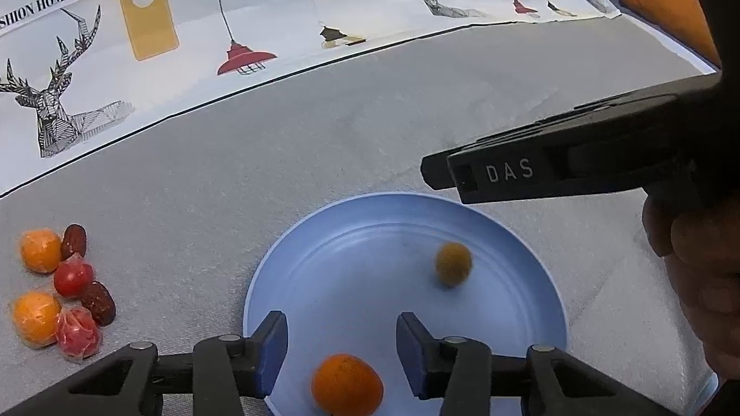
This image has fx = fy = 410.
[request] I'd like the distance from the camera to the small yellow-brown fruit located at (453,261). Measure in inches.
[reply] about 10.4 inches
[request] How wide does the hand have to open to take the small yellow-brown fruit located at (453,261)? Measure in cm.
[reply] about 2.6 centimetres
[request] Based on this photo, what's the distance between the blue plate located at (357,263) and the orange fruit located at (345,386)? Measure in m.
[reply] about 0.101 metres
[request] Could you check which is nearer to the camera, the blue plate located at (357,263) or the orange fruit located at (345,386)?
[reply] the orange fruit
